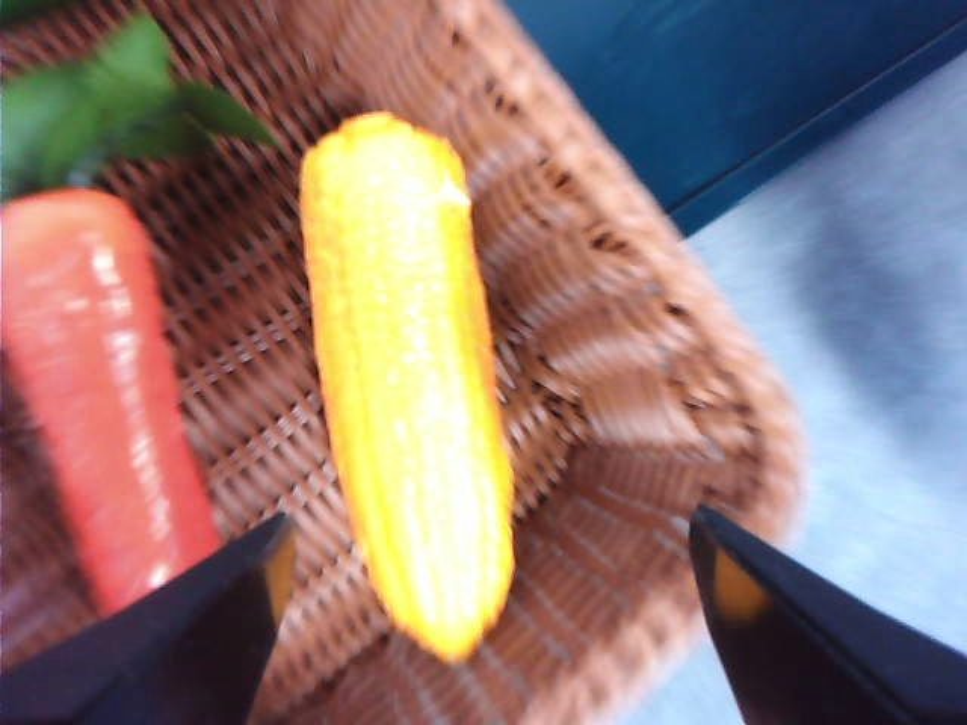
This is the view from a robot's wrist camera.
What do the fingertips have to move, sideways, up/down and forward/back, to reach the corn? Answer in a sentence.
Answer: Relative to the gripper's fingertips, the corn is positioned 23 millimetres to the left, 10 millimetres up and 47 millimetres forward.
